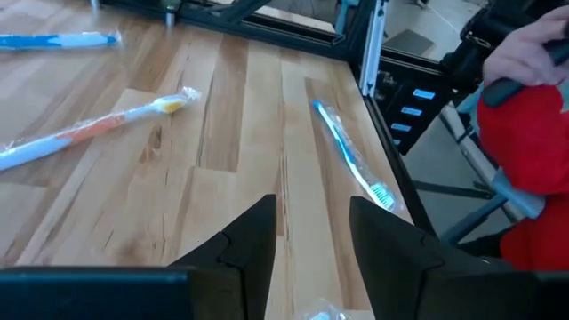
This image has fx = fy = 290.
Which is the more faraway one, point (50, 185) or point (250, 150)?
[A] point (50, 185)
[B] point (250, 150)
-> B
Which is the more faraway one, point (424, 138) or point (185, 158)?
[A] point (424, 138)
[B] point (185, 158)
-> A
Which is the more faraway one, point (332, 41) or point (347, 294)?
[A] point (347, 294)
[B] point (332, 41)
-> B
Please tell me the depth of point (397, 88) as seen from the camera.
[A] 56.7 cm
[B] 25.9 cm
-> A
